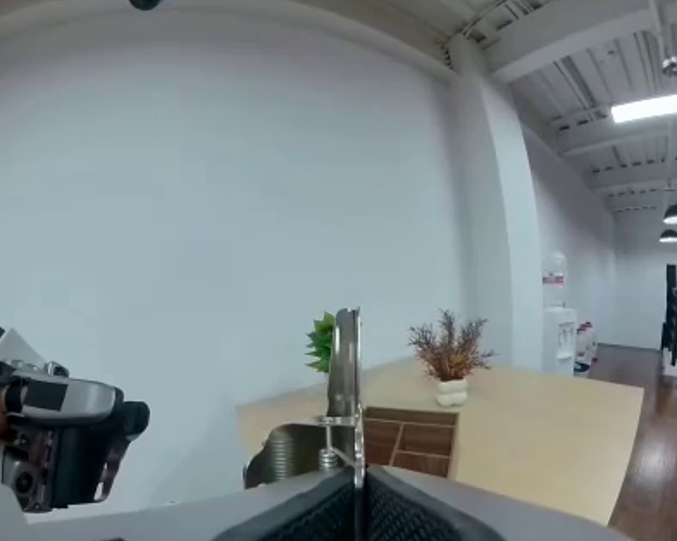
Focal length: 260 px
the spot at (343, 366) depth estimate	4.7 inches
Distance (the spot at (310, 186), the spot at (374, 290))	20.8 inches
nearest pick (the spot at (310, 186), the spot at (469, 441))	The spot at (469, 441)
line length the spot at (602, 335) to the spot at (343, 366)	197.6 inches
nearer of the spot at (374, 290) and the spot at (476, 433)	The spot at (476, 433)
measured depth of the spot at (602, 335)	113.3 inches
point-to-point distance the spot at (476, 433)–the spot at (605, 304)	186.6 inches
